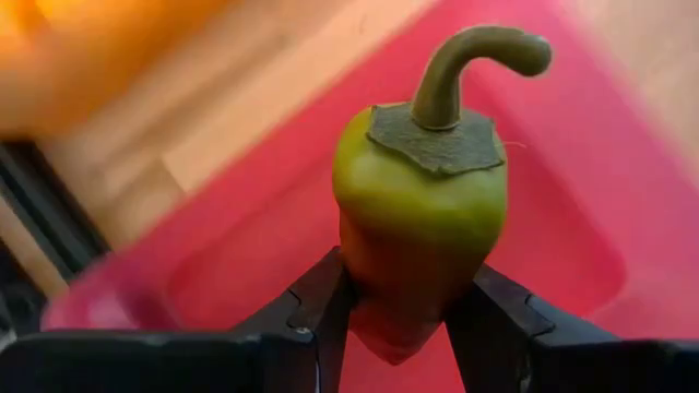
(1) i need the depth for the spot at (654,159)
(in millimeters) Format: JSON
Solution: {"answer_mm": 203}
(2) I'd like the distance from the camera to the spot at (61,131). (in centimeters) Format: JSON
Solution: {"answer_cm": 21.8}
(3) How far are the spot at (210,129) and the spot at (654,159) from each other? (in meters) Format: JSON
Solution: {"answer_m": 0.262}
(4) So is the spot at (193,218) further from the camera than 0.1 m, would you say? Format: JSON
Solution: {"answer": true}
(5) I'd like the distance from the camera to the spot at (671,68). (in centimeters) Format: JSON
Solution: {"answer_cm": 19.9}
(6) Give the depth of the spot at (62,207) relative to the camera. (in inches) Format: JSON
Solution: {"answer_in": 8.4}
